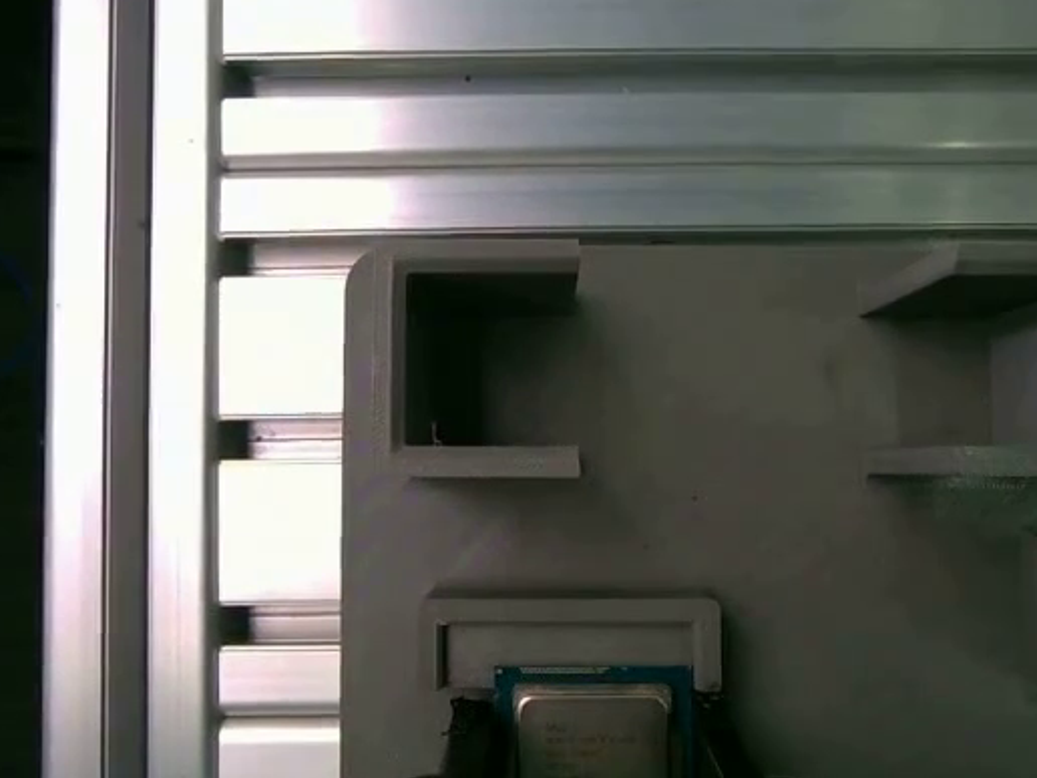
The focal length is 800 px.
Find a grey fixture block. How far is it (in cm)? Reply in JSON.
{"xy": [1021, 346], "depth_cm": 15.3}
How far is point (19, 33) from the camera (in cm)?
103.6
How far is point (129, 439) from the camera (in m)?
0.17
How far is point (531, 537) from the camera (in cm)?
16.5
